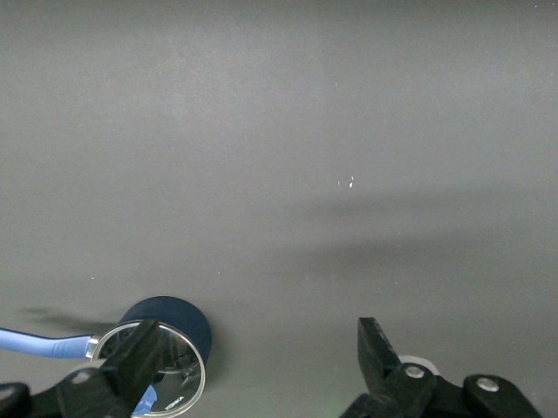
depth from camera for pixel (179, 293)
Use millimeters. 564
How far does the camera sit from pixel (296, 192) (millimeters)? 521
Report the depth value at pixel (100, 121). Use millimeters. 496
